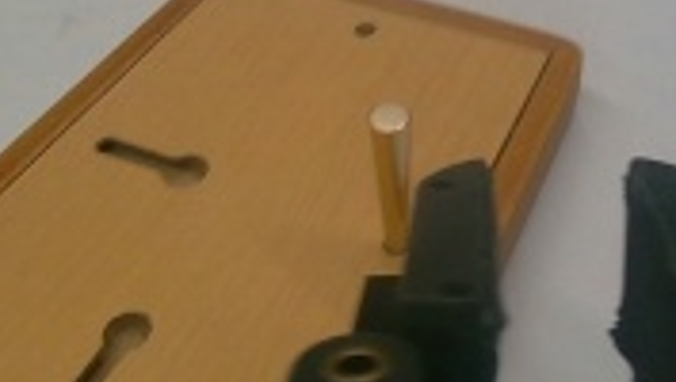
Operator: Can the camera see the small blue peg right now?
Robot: No.
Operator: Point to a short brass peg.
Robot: column 387, row 169
